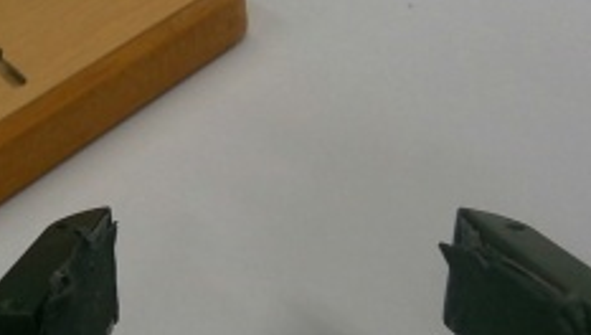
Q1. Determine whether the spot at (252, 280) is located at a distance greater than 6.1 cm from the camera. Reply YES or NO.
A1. YES

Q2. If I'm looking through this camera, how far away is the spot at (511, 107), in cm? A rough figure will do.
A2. 19 cm

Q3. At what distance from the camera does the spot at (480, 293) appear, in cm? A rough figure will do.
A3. 9 cm

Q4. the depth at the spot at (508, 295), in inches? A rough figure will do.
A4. 3 in

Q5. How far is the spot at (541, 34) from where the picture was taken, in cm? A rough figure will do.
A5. 21 cm

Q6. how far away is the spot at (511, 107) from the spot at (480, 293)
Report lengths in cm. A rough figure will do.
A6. 11 cm

